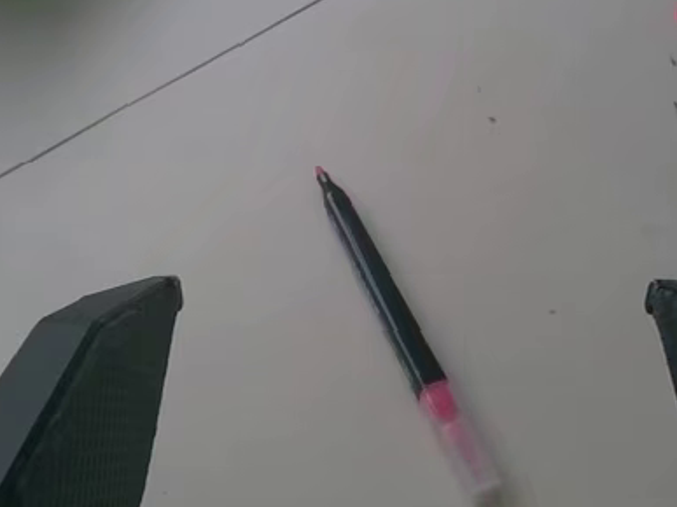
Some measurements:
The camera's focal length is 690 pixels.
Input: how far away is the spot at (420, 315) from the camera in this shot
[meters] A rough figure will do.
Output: 0.21m
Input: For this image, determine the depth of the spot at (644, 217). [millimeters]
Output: 238mm
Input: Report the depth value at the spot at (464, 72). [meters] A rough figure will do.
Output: 0.28m
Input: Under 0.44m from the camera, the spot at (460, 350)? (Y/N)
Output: Y
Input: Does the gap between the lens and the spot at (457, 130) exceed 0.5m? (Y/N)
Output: N
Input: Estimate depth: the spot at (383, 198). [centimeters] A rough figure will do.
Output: 24cm
